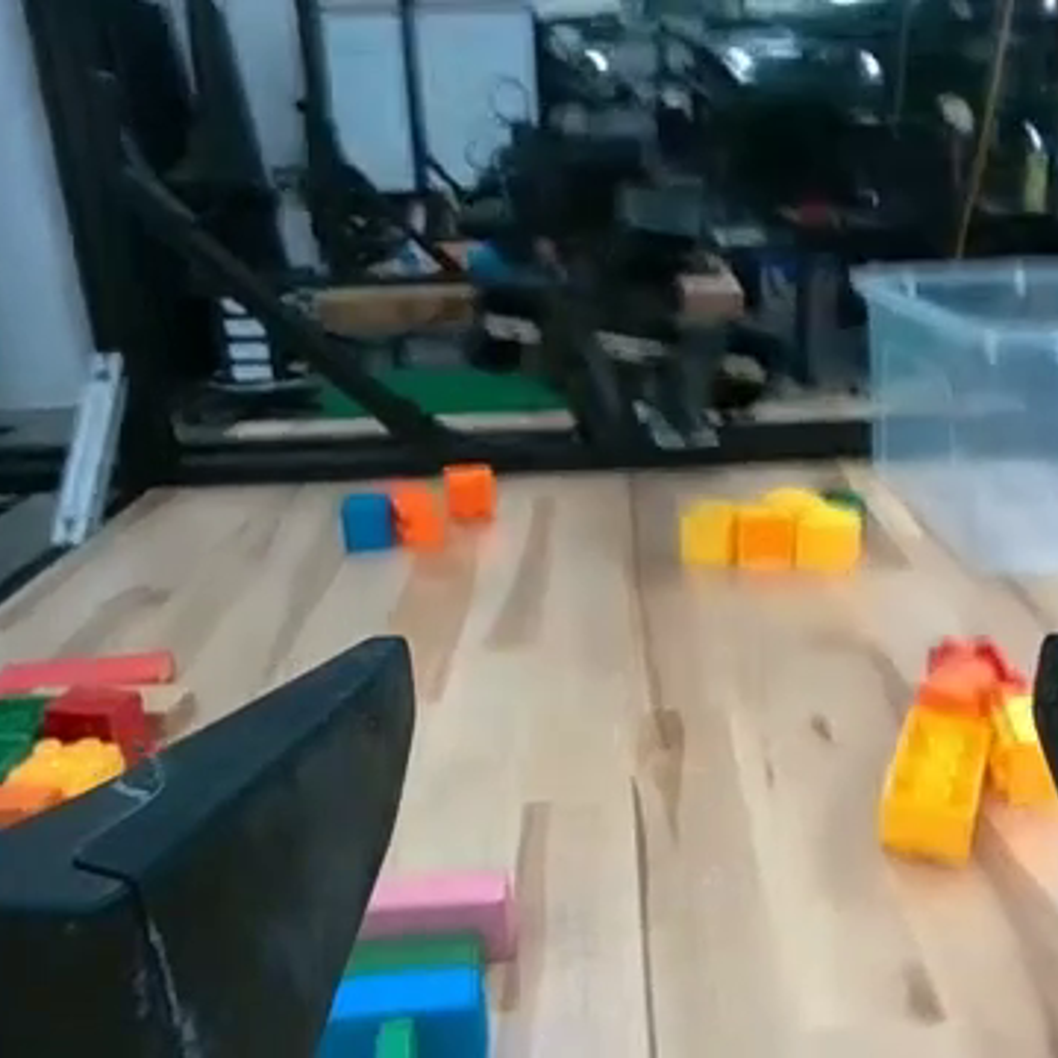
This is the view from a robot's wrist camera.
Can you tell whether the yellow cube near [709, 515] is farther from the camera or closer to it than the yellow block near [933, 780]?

farther

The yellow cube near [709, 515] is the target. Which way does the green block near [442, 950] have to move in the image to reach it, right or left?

right

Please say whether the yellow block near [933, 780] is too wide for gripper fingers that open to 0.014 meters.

yep

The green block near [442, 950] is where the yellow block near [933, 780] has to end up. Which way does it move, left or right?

left

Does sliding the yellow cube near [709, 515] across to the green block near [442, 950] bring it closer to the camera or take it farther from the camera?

closer

